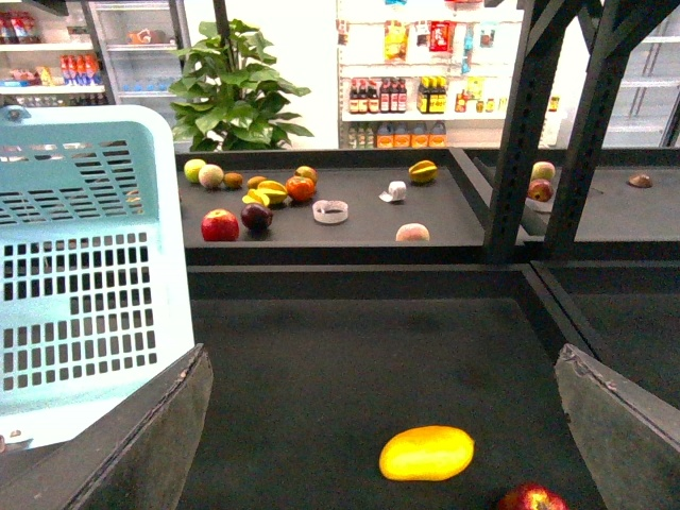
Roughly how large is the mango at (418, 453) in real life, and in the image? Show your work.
Actual span: about 11.8 cm
Opposite edges: (380, 453), (474, 453)
Span in the image = 474 - 380 = 94 px
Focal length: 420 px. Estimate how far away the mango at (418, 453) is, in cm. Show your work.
Depth = focal length * actual span / span in the image = 420 * 11.8 / 94 = 52.7 cm
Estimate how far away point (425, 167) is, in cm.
140.5
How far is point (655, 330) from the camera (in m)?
0.758
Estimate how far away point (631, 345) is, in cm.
73.1
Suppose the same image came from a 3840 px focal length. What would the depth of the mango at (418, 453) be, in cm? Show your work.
Depth = focal length * actual span / span in the image = 3840 * 11.8 / 94 = 482.0 cm
